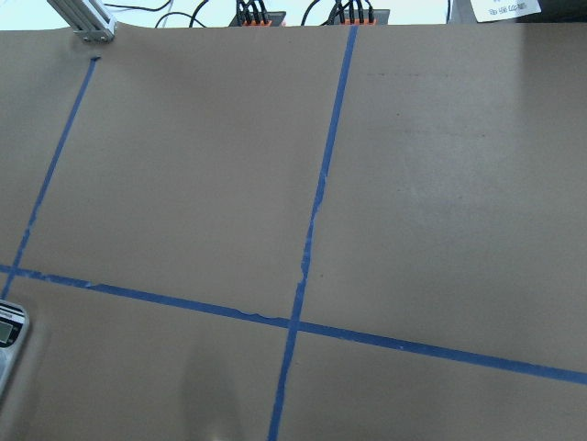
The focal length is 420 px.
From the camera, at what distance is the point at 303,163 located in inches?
20.42

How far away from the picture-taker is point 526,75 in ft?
1.605

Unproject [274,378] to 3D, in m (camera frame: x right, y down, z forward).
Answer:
(-0.021, 0.165, 0.442)

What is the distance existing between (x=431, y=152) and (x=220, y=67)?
0.315 meters

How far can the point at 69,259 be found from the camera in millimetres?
549

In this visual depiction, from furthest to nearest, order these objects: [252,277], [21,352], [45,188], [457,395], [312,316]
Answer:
1. [45,188]
2. [21,352]
3. [252,277]
4. [312,316]
5. [457,395]

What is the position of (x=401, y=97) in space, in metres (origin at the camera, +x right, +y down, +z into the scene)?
(0.130, -0.148, 0.517)

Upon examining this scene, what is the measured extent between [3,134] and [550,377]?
0.787 m

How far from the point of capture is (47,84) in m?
0.669

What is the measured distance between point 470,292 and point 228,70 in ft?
1.389

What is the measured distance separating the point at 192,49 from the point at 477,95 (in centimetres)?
39.9

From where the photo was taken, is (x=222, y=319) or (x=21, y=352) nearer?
(x=222, y=319)

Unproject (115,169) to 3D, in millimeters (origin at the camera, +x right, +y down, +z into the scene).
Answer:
(-246, -68, 582)

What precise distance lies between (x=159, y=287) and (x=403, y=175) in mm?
315

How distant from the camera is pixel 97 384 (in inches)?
19.03

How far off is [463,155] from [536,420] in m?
0.271

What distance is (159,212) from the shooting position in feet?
1.779

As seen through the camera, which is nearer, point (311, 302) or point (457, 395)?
point (457, 395)

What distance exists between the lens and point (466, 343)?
0.412 metres

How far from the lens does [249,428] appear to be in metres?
0.431

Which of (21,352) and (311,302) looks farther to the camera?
(21,352)

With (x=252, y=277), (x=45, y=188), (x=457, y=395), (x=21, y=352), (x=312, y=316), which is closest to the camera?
(x=457, y=395)

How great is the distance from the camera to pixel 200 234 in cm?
51.8
